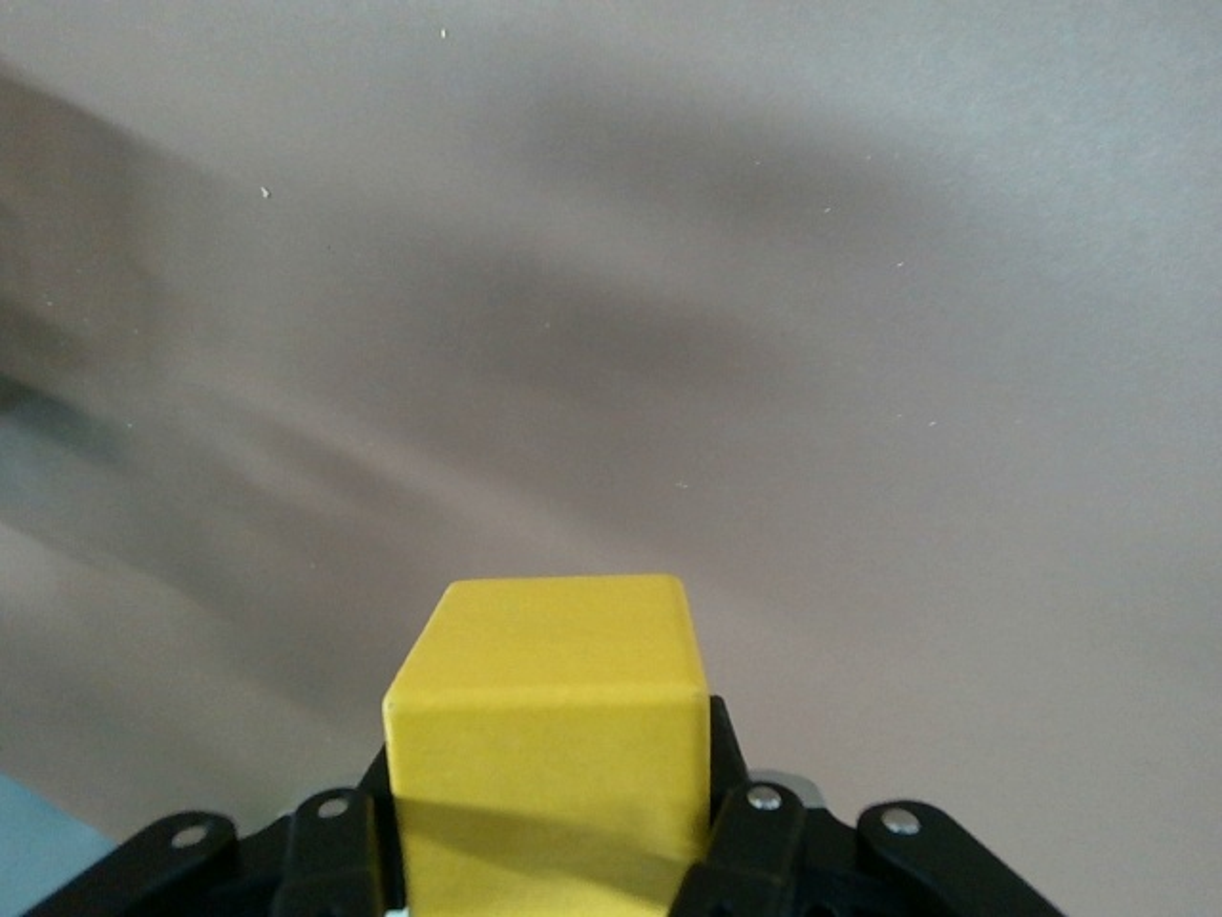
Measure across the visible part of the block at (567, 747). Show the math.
Physical size: about 5.2 cm
Endpoints: (389, 753), (708, 744)
Size in pixels = sqrt((708 - 389)^2 + (753 - 744)^2) = 319 px
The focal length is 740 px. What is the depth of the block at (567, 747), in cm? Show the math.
Depth = focal length * physical size / size in pixels = 740 * 5.2 / 319 = 12.1 cm
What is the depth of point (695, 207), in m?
0.370
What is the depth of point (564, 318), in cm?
41.5
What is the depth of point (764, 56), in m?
0.335
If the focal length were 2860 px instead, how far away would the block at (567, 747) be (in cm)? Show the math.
Depth = focal length * physical size / size in pixels = 2860 * 5.2 / 319 = 46.6 cm
